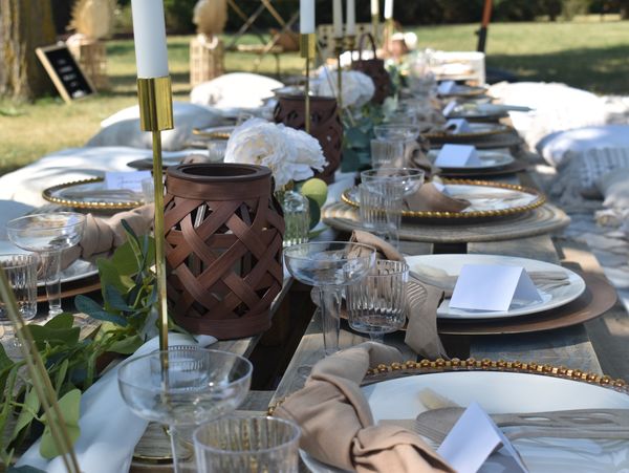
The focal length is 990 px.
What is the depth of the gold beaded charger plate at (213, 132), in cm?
354.9
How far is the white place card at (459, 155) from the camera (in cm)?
299.6
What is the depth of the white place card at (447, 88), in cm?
548.4
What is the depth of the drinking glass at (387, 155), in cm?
256.8
